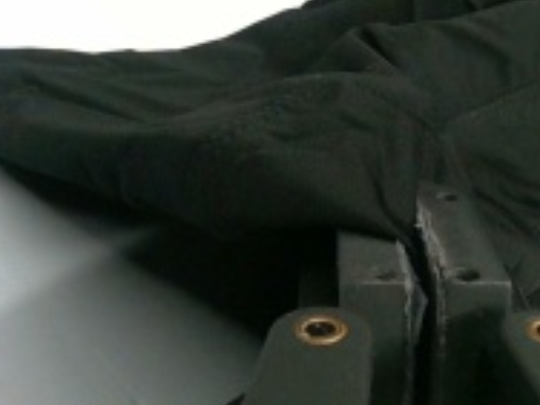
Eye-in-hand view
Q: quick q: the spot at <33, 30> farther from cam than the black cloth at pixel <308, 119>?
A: Yes
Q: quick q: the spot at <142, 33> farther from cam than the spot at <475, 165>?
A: Yes
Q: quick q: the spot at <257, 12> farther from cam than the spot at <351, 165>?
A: Yes
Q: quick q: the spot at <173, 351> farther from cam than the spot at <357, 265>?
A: Yes
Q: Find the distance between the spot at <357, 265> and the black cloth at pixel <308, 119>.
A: That's roughly 37 mm.
